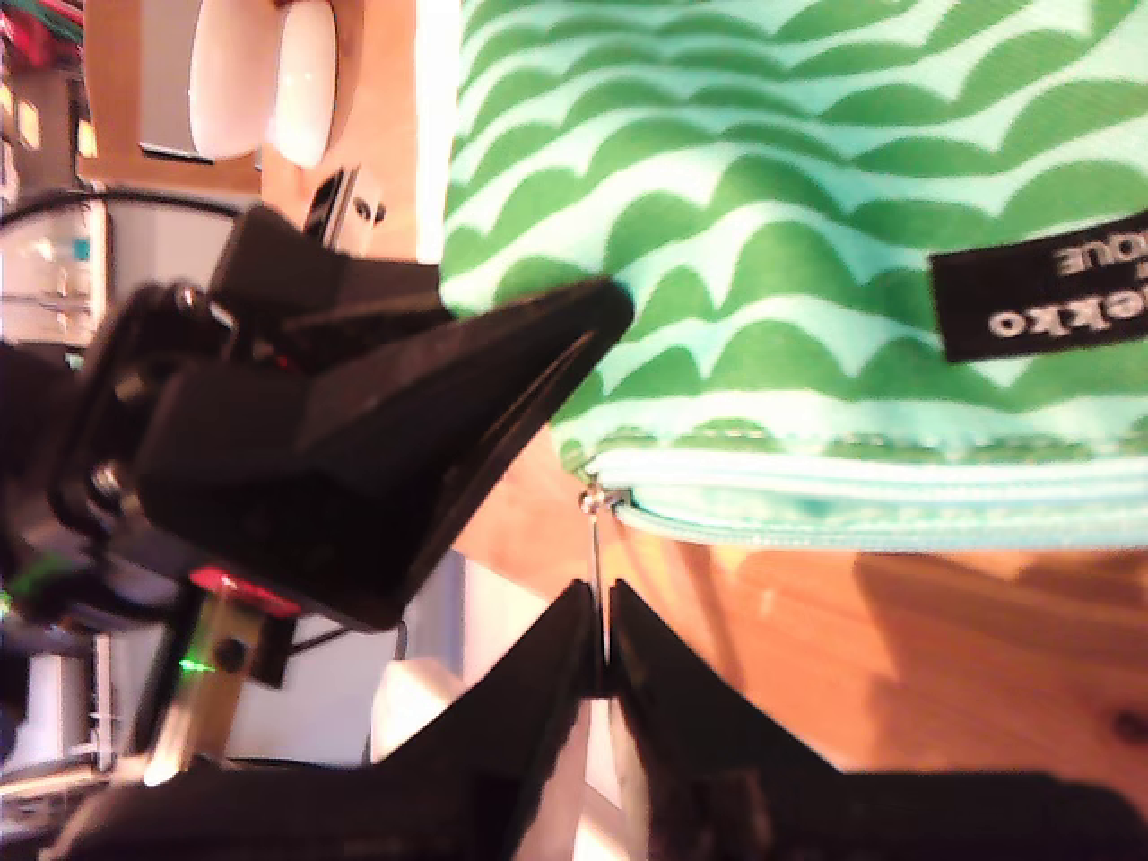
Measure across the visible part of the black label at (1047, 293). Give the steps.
True span ≈ 1.8 cm
Endpoints: (1036, 238), (1060, 351)
Span in the image = √((1060 − 1036)² + (351 − 238)²) = 116 px
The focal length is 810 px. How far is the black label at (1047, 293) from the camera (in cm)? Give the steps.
Depth = focal length × true span ÷ span in the image = 810 × 1.8 ÷ 116 = 12.6 cm
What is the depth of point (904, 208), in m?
0.14
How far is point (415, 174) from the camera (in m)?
0.45
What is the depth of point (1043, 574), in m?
0.15
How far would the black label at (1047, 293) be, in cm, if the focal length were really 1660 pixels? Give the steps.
Depth = focal length × true span ÷ span in the image = 1660 × 1.8 ÷ 116 = 25.8 cm
